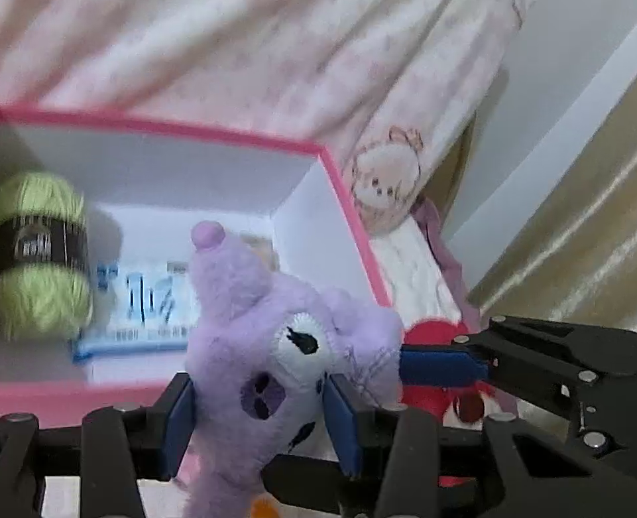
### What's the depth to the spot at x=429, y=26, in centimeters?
about 42.5 centimeters

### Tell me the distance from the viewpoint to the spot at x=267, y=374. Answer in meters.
about 0.148 meters

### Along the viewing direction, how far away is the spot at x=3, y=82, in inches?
about 10.9 inches

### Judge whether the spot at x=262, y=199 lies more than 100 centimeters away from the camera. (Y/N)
N

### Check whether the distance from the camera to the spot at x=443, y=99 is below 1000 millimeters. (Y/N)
Y

